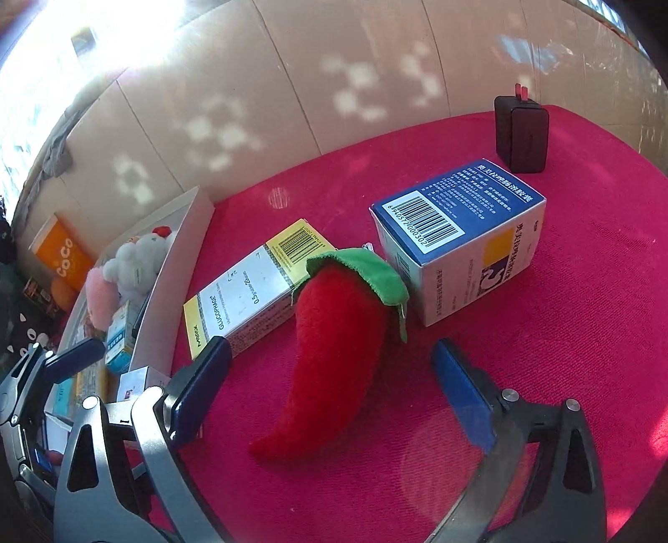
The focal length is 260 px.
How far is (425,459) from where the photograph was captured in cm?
8.6

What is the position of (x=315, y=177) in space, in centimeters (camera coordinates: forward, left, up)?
(27.7, 1.7, 10.8)

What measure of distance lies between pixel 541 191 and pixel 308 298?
0.681 ft

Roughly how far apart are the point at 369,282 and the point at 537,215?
0.09m

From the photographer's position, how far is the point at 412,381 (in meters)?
0.11

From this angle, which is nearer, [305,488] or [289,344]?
[305,488]

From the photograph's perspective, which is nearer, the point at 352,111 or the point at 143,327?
the point at 143,327

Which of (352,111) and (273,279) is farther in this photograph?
(352,111)

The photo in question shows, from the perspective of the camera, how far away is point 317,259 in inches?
4.41

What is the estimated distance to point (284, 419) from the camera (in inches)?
3.85

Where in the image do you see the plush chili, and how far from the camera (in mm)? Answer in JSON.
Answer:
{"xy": [334, 346], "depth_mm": 98}

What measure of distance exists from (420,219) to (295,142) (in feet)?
0.83

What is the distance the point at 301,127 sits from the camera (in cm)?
28.5

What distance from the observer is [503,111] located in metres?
0.15

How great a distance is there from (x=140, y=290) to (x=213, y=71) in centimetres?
26.6

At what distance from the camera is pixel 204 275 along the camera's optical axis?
0.23m

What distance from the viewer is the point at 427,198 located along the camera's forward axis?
0.379ft

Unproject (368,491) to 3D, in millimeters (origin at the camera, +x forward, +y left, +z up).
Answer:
(84, -17, -98)
